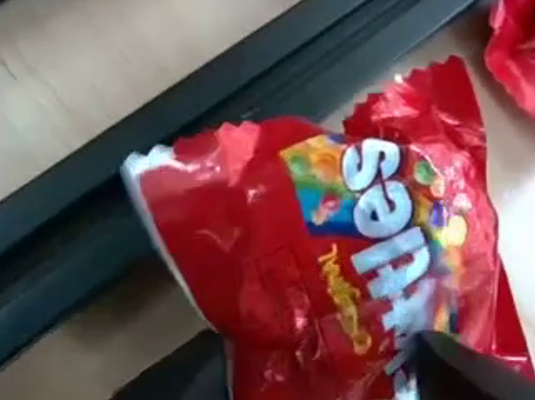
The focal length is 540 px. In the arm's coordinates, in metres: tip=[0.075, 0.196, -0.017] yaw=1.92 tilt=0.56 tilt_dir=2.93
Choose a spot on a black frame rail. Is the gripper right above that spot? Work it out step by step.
Black frame rail: pixel (40, 277)
Going straight down, the gripper lands at: (326, 358)
Error right in the picture ≈ -0.053 m
Error up in the picture ≈ 0.014 m
Picture right, in the arm's axes = (cos(yaw), sin(yaw)) = (cos(1.92), sin(1.92)) = (-0.342, 0.940)
Picture up, in the arm's axes = (-sin(yaw), cos(yaw)) = (-0.940, -0.342)
Move = error right * picture right + error up * picture up = -0.053 * (-0.342, 0.940) + 0.014 * (-0.940, -0.342) = (0.005, -0.055) m
Goal = tip + move = (0.075, 0.196) + (0.005, -0.055) = (0.080, 0.141) m
Length of the move = sqrt(0.005^2 + (-0.055)^2) = 0.055 m
Lined up (within 0.02 m)? 0.055 >= 0.02, so no
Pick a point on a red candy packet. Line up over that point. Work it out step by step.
Red candy packet: pixel (322, 277)
Going straight down, the gripper lands at: (326, 358)
Error right in the picture ≈ -0.011 m
Error up in the picture ≈ 0.015 m
Picture right, in the arm's axes = (cos(yaw), sin(yaw)) = (cos(1.92), sin(1.92)) = (-0.342, 0.940)
Picture up, in the arm's axes = (-sin(yaw), cos(yaw)) = (-0.940, -0.342)
Move = error right * picture right + error up * picture up = -0.011 * (-0.342, 0.940) + 0.015 * (-0.940, -0.342) = (-0.010, -0.015) m
Goal = tip + move = (0.075, 0.196) + (-0.010, -0.015) = (0.065, 0.181) m
Length of the move = sqrt((-0.010)^2 + (-0.015)^2) = 0.018 m
Lined up before the move (within 0.02 m)? 0.018 < 0.02, so yes
